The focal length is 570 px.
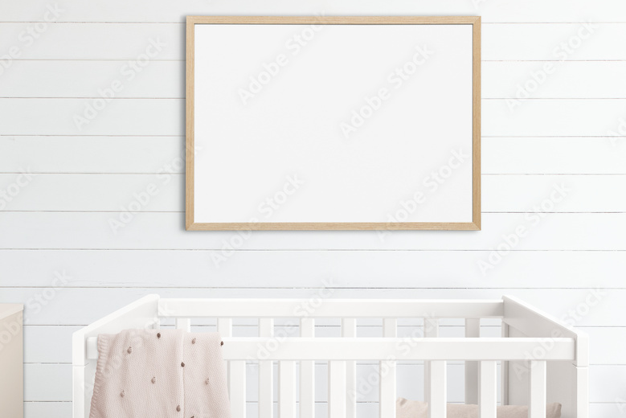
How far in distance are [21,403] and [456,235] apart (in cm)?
145

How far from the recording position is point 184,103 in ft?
6.01

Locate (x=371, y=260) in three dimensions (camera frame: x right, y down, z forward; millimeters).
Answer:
(188, 163, 1822)

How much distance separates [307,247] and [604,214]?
0.95 meters

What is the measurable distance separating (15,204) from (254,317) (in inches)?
33.5

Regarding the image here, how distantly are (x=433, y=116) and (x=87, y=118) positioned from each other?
3.59 feet

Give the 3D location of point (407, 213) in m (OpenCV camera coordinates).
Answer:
(0.30, 0.01, 1.82)

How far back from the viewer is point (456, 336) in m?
1.83

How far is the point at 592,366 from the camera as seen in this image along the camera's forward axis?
1789 millimetres

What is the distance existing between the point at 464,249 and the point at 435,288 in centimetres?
16

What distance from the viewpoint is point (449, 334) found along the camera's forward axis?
5.92ft

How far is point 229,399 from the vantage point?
1.13m

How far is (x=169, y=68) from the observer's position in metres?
1.83

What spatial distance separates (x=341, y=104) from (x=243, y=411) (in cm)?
102

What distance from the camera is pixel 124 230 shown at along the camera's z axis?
184cm

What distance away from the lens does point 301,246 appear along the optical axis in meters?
1.83

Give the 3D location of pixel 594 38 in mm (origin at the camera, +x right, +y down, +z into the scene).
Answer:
(892, -539, 1803)

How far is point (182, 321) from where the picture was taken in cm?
169
